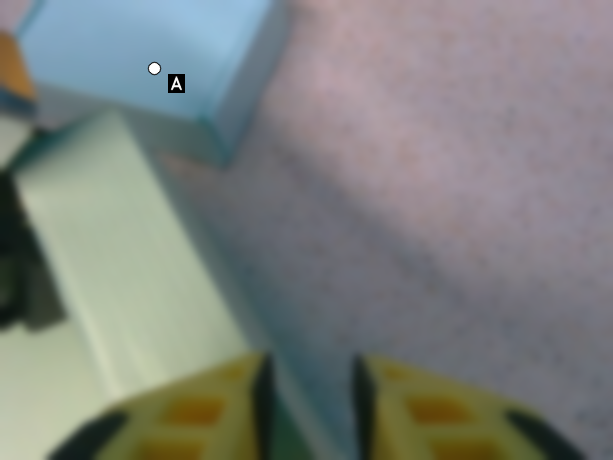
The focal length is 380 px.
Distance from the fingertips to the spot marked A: 19cm.
